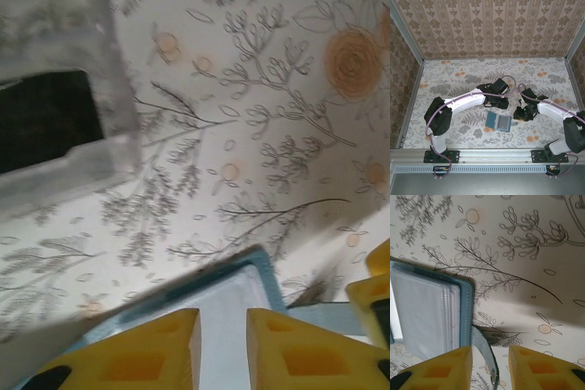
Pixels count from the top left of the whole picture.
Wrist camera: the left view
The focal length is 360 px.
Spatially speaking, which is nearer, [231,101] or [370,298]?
[370,298]

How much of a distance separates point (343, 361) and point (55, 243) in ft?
0.45

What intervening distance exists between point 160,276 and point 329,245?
0.10 meters

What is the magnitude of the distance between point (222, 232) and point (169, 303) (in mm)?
44

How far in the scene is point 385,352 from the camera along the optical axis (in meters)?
0.06

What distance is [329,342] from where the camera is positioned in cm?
6.9

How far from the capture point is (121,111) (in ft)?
0.56

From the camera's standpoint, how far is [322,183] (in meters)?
0.20

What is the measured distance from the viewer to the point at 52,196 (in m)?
0.17

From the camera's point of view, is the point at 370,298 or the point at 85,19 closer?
the point at 370,298

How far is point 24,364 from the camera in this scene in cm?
16.9

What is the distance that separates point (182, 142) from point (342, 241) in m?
0.11

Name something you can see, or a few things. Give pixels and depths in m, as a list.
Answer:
- dark card (10, 126): 0.158 m

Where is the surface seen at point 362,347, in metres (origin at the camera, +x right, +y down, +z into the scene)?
(0.032, 0.029, 0.066)

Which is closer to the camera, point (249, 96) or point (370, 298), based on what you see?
point (370, 298)

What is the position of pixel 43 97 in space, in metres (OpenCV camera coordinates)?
(-0.066, -0.042, 0.160)

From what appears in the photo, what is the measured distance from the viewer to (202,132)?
0.18m

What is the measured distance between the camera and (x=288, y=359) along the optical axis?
6.8 cm
